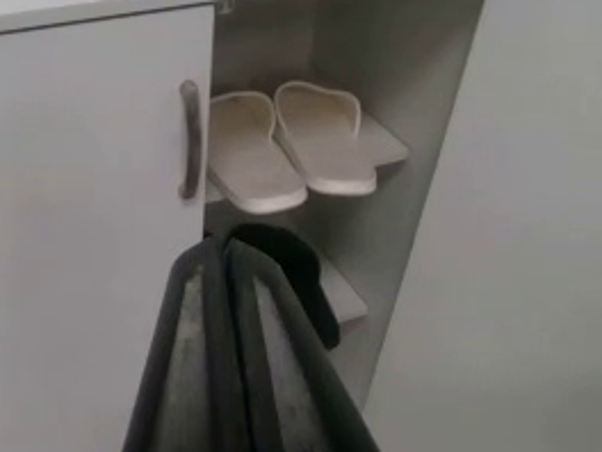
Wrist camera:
range to the spot at pixel (106, 135): 43.2 centimetres
the spot at pixel (140, 275) camera depth: 50.9 centimetres
camera depth of the spot at pixel (429, 78): 62.3 centimetres
estimated 3D distance, the spot at pixel (450, 211) to the spot at pixel (142, 291): 25.9 centimetres
lens-to-spot at pixel (450, 211) distance: 62.9 centimetres
distance from the spot at pixel (210, 172) to the spot at pixel (429, 78): 18.5 centimetres
